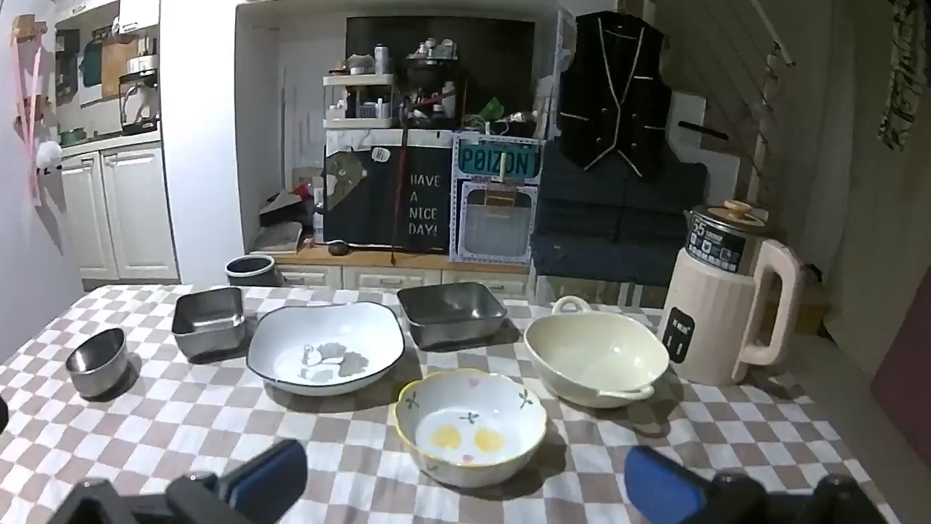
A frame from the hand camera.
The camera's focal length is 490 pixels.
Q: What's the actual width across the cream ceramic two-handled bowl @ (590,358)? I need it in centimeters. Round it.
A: Best guess: 17 cm.
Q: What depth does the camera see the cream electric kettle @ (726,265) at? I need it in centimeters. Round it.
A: Depth: 53 cm.
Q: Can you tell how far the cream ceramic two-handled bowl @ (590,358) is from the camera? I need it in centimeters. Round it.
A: About 62 cm from the camera.
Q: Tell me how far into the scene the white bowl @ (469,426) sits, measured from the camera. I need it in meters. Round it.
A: Depth: 0.49 m.
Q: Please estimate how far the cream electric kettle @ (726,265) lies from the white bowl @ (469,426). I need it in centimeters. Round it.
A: About 36 cm apart.
